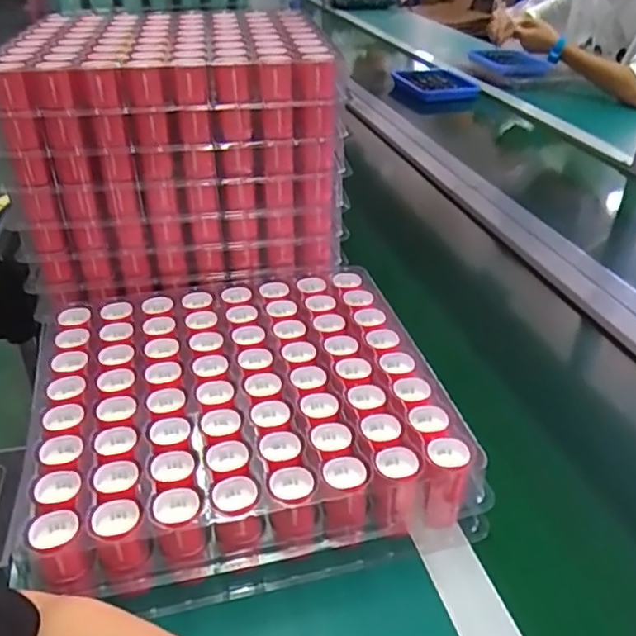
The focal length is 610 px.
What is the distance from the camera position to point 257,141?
0.571 metres

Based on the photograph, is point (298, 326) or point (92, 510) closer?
point (92, 510)

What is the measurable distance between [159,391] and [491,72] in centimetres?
129.9

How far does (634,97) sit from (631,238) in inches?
16.86

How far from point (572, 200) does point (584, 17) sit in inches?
18.78

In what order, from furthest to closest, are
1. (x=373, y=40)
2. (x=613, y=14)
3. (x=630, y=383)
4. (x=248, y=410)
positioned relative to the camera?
(x=373, y=40), (x=613, y=14), (x=630, y=383), (x=248, y=410)

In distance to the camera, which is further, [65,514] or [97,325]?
[97,325]

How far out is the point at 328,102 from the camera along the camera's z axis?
557 millimetres

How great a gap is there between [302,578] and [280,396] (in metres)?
0.137

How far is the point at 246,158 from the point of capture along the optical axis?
57.9 centimetres

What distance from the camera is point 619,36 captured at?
4.951ft

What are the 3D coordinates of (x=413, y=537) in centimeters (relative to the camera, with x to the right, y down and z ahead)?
(7.3, 16.9, 48.0)

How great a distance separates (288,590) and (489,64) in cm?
139.2

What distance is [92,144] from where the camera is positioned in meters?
0.571

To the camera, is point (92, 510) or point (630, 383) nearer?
point (92, 510)

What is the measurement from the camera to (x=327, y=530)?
17.39 inches

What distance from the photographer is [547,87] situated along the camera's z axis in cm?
152.5

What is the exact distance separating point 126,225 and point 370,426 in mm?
308

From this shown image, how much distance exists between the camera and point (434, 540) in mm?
480

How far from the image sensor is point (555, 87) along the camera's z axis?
1525 millimetres

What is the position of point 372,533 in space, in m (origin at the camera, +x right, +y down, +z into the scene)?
(0.039, 0.153, 0.442)

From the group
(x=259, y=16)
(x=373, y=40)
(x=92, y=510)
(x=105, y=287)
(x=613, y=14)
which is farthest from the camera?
(x=373, y=40)

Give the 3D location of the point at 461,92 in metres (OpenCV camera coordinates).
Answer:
(0.332, -0.523, 1.426)
